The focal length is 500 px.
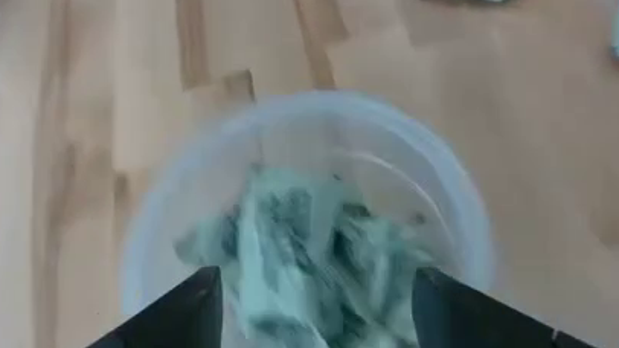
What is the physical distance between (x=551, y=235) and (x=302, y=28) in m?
0.171

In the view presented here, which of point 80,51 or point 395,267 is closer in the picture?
point 395,267

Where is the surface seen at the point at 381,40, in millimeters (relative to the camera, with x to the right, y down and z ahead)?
(38, -71, 272)

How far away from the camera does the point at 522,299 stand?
198mm

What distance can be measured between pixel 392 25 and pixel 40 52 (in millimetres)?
239

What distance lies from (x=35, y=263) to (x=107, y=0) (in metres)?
0.191

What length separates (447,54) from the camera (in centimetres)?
25.9

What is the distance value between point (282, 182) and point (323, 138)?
0.069 ft

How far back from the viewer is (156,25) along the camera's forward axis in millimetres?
320

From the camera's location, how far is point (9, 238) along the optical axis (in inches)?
10.55

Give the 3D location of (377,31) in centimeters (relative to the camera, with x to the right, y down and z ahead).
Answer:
(3.6, -7.7, 27.6)

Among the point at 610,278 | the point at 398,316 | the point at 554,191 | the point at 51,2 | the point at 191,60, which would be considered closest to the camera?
the point at 398,316

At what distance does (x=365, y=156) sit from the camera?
0.175 metres

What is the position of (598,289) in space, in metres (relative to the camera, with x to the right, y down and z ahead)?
(0.110, 0.044, 0.194)

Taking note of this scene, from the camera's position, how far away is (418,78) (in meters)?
0.256

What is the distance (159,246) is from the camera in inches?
6.10

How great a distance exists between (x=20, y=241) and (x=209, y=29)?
167mm

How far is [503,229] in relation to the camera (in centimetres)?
21.2

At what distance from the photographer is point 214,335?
9.2 cm

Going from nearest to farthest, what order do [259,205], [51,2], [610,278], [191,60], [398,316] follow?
1. [398,316]
2. [259,205]
3. [610,278]
4. [191,60]
5. [51,2]

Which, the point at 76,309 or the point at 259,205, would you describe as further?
the point at 76,309

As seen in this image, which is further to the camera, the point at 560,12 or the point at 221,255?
the point at 560,12
